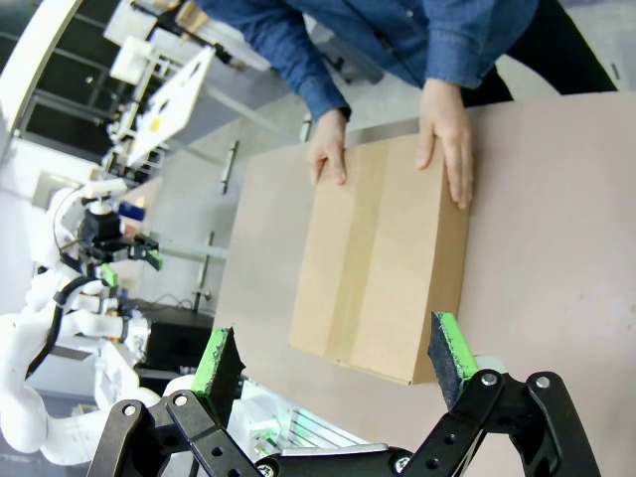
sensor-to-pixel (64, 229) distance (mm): 530
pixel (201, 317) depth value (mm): 2125
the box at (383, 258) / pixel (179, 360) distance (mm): 1640
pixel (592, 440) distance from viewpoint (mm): 314
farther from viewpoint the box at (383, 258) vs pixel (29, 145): pixel (29, 145)
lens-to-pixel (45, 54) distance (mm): 3366
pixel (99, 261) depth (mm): 527
